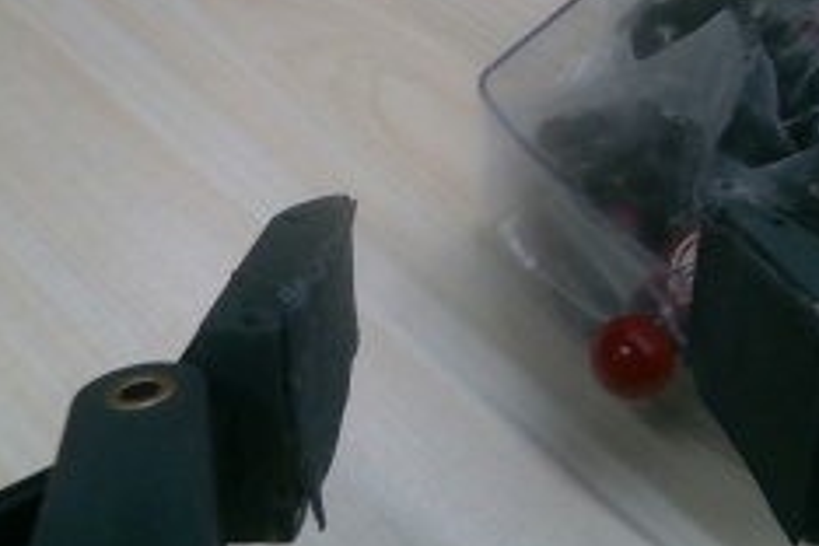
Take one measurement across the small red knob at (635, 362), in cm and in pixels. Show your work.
Real size ~ 1.7 cm
Opposite edges: (635, 316), (635, 400)
Size in the image = 400 - 316 = 84 px
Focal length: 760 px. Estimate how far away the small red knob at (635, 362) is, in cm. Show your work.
Depth = focal length * real size / size in the image = 760 * 1.7 / 84 = 15.4 cm
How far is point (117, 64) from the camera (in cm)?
24.3
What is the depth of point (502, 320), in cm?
19.8
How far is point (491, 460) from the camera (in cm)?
17.3
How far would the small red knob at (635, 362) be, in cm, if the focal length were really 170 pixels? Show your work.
Depth = focal length * real size / size in the image = 170 * 1.7 / 84 = 3.4 cm
